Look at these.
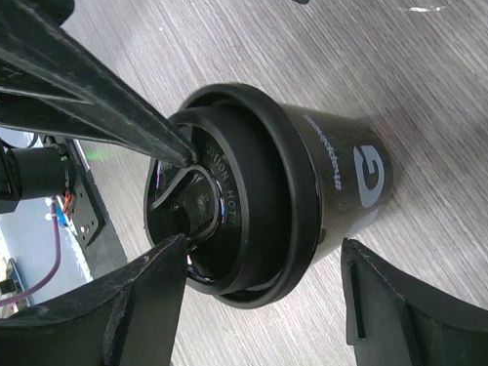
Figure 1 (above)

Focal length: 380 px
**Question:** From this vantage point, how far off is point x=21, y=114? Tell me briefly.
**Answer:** Approximately 14.4 centimeters.

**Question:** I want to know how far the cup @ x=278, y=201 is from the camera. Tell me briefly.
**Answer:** Approximately 12.5 centimeters.

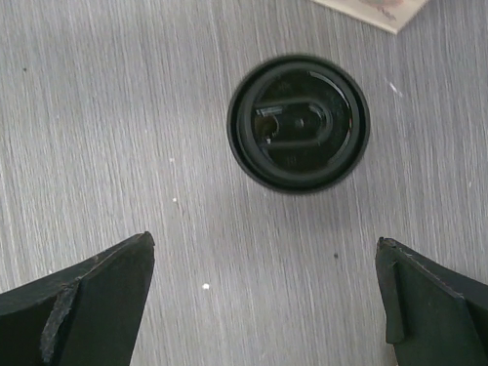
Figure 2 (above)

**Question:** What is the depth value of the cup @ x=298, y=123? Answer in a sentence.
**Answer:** The cup @ x=298, y=123 sits about 22.9 centimeters away.

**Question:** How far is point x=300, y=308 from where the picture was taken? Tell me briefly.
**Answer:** 33.6 centimeters, roughly.

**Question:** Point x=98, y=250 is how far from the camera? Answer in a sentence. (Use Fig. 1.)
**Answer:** I'd estimate 48.4 centimeters.

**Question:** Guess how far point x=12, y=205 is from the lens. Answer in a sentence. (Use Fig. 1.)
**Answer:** It's about 44.7 centimeters away.

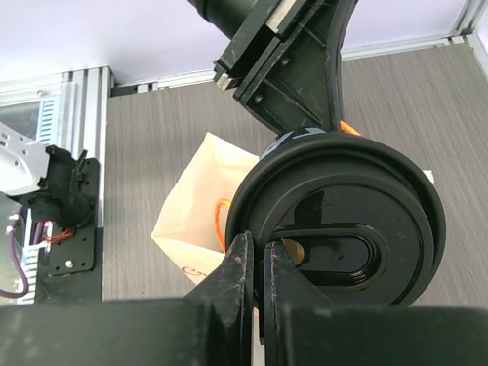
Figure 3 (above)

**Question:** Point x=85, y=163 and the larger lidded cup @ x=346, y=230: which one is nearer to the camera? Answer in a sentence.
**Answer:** The larger lidded cup @ x=346, y=230 is closer.

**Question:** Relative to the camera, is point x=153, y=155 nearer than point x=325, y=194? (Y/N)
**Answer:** N

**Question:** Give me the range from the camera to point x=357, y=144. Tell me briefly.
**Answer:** Depth: 13.9 centimeters.

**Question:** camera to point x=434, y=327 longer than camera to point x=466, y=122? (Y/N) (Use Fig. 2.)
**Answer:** N

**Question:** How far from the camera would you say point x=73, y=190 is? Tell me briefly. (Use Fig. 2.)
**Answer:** Roughly 33.9 centimeters from the viewpoint.

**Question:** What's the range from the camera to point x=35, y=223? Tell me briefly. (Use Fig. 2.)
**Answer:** Roughly 34.0 centimeters from the viewpoint.

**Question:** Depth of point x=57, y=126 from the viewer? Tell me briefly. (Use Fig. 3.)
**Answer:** 72.8 centimeters.

